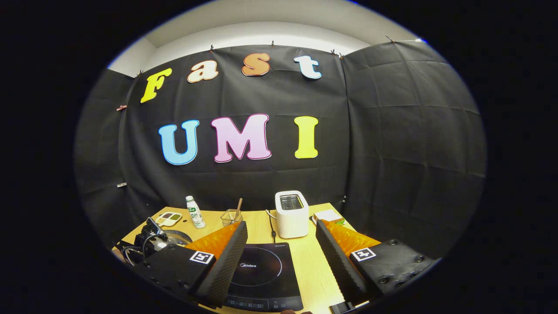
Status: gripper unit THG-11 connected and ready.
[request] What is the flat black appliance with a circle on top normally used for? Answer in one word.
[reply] Cooking
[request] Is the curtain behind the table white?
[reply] No, the curtain is black.
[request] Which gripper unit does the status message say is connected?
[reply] Unit THG-11
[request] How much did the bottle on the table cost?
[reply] The photo doesn't show what the bottle cost.
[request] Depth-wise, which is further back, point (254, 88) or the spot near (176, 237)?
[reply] Point (254, 88), by depth.
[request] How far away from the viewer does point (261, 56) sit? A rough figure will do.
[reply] Somewhere near 805 mm.
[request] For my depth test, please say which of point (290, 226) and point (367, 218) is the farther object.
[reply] Point (367, 218), I'd say.
